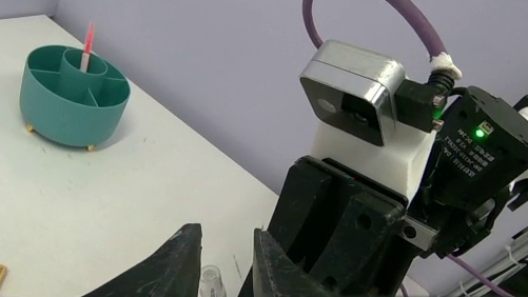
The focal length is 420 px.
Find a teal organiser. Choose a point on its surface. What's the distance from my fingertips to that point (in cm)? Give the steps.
Where the fingertips would meet: pixel (224, 237), depth ≈ 14.9 cm
Teal organiser: pixel (74, 107), depth ≈ 55.6 cm
Forward = object depth − fingertip depth = 55.6 − 14.9 = 40.7 cm
Right of the fingertips ≈ -21.9 cm
Down from the fingertips ≈ -12.9 cm
Total distance = √(forward² + right² + down²) = √(40.7² + (-21.9)² + (-12.9)²) = 48.0 cm
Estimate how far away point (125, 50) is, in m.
0.85
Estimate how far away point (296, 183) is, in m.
0.21
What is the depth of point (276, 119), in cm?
78.5
